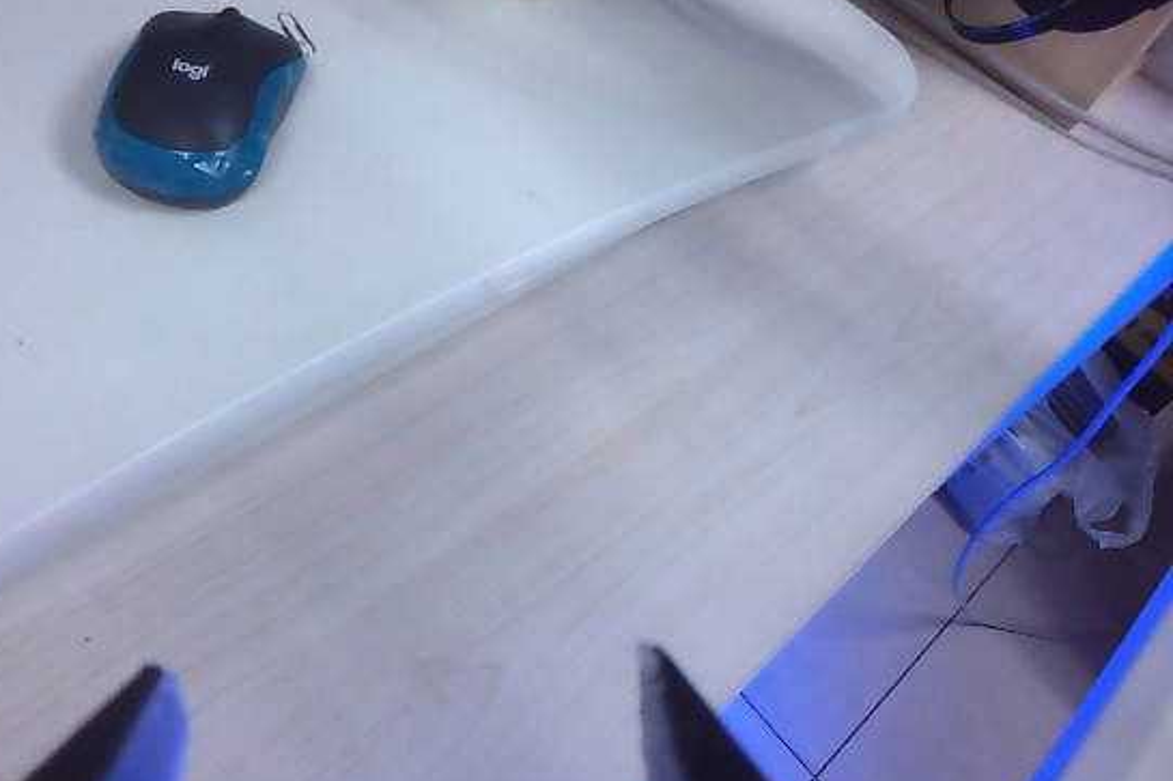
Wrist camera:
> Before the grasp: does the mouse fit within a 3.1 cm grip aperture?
No.
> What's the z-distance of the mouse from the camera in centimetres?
31.9 cm.
